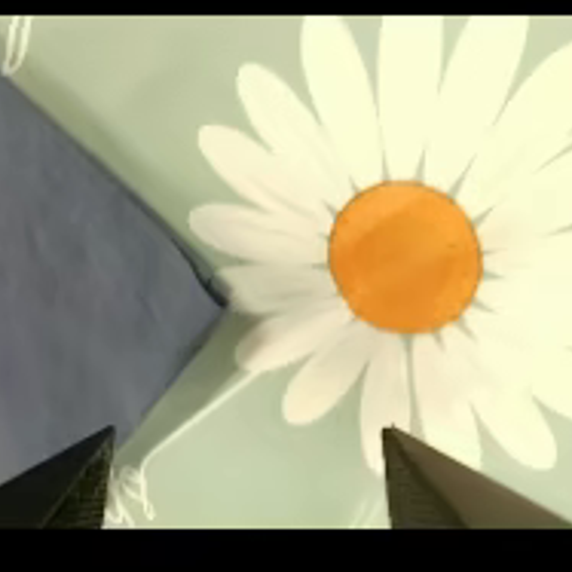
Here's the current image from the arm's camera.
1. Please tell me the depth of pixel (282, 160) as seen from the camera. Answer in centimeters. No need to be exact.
Roughly 18 cm.
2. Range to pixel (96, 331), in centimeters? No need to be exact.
Roughly 24 cm.
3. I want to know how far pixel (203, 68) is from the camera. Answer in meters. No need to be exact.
Roughly 0.18 m.
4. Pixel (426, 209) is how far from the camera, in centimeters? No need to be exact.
Roughly 18 cm.
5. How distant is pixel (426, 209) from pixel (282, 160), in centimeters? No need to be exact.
Roughly 4 cm.
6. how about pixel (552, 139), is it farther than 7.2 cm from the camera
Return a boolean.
True
